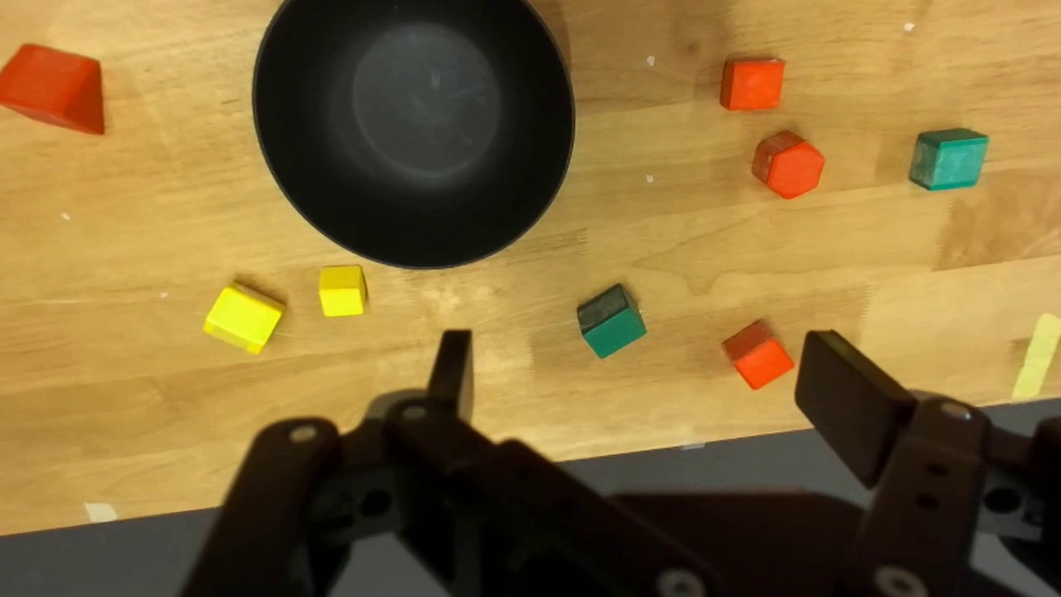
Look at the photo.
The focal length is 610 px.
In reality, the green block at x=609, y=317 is 42 millimetres wide.
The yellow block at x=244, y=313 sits 416 millimetres from the camera.
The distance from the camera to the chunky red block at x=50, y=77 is 344 millimetres.
